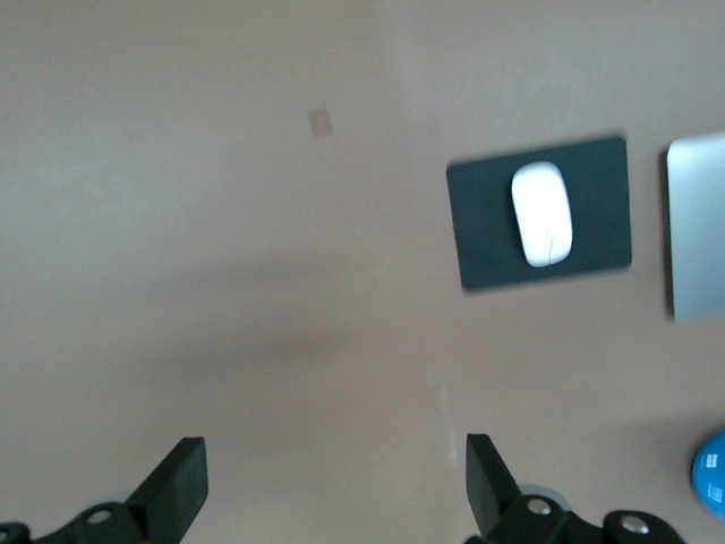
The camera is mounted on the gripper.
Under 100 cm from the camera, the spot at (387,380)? Yes
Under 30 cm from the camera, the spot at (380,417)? No
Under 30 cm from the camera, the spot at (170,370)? No
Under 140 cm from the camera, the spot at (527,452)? Yes
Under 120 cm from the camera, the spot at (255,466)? Yes
